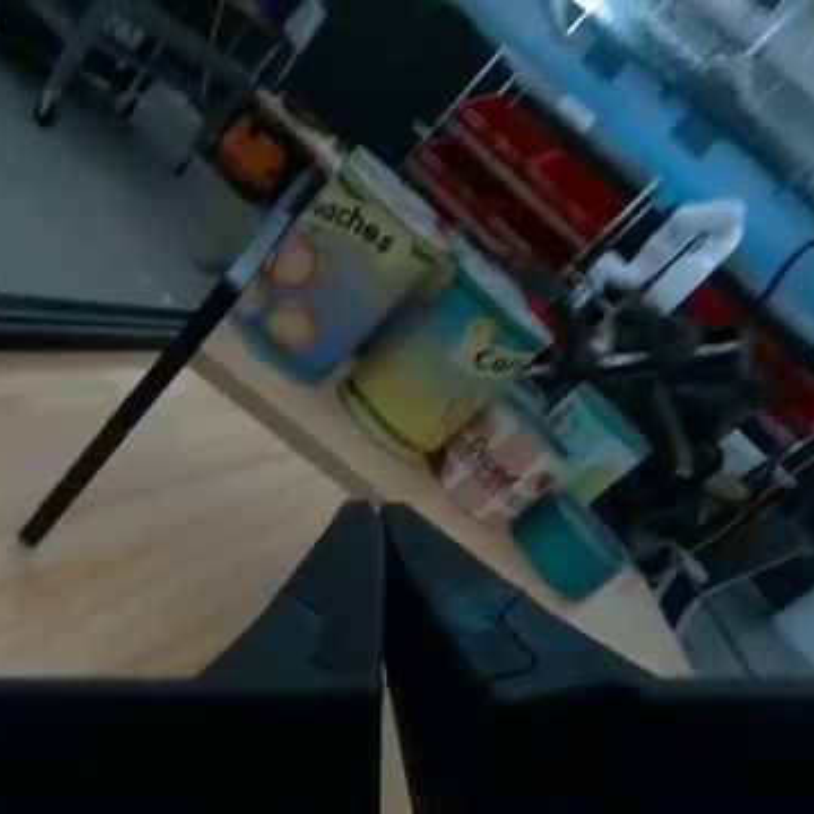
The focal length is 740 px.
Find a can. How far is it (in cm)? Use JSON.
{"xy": [362, 249], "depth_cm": 34.7}
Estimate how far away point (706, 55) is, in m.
3.762
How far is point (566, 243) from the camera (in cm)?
391.3
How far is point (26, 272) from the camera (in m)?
2.531
